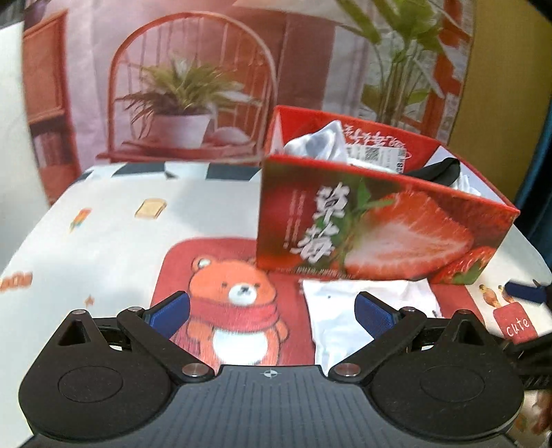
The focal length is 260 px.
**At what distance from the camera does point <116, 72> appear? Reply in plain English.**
The scene depth at point <116, 72> is 43.8 cm.

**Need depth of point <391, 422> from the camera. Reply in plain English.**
The scene depth at point <391, 422> is 3.9 cm.

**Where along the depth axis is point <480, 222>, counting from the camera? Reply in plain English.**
The distance from the camera to point <480, 222> is 21.3 cm.

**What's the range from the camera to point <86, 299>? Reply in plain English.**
Point <86, 299> appears at a camera distance of 21.2 cm.

